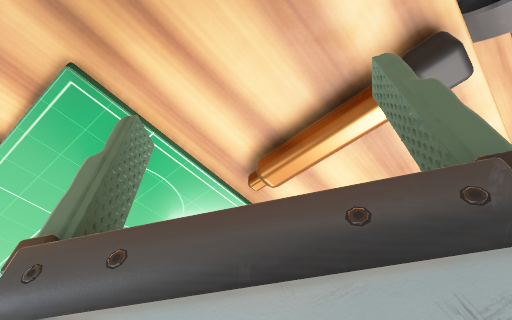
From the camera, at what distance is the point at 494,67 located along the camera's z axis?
0.99 m

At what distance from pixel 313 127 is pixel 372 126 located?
0.125ft

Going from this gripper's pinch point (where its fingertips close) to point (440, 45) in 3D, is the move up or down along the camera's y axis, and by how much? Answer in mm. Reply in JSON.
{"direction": "up", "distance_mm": 38}

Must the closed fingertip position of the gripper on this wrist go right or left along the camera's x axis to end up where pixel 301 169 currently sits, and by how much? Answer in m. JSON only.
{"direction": "right", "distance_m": 0.034}

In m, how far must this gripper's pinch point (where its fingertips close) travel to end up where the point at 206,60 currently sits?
0.07

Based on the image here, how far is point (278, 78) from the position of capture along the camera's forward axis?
0.670 feet

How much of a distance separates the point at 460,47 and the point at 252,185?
15.7 centimetres

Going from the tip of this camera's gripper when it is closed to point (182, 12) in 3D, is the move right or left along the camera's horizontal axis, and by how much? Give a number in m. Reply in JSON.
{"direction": "left", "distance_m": 0.040}

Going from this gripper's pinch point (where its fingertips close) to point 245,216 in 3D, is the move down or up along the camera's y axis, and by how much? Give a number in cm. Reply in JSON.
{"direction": "down", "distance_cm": 3.8}

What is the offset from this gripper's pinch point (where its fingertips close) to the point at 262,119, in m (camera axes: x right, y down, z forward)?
(0.006, -0.003, 0.074)

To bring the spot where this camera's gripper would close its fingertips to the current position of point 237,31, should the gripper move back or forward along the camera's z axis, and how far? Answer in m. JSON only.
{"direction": "forward", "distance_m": 0.034}

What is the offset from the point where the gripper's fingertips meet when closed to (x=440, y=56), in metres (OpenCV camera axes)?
(0.103, -0.031, 0.023)

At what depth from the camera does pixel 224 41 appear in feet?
0.62

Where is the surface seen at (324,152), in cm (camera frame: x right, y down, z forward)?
(4.7, -0.5, 21.5)

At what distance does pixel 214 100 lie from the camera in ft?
0.70

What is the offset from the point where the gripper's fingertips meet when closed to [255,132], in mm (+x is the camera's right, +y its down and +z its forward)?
(1, 6, 81)

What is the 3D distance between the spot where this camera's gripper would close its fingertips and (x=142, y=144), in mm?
57

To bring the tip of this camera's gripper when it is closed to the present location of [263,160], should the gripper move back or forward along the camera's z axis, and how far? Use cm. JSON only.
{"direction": "forward", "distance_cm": 8.5}

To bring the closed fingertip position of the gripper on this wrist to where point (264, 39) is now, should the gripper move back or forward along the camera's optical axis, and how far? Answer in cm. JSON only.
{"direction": "forward", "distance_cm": 3.8}

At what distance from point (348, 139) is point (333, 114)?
19mm
